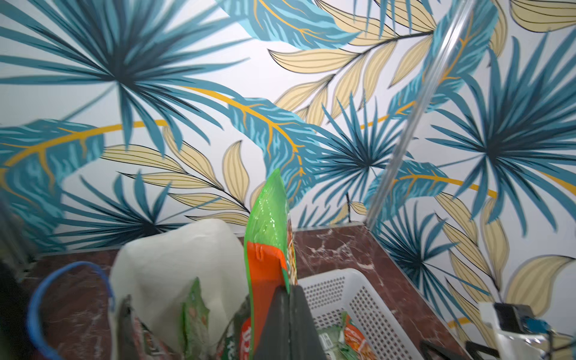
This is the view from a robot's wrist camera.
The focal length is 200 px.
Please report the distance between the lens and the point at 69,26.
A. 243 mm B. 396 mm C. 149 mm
B. 396 mm
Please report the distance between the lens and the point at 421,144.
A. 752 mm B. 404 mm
A. 752 mm
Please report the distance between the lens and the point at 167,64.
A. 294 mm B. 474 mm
B. 474 mm
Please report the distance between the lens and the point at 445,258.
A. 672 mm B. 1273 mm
A. 672 mm
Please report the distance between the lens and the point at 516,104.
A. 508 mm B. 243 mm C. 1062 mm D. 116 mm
A. 508 mm
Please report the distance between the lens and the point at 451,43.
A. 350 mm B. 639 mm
B. 639 mm
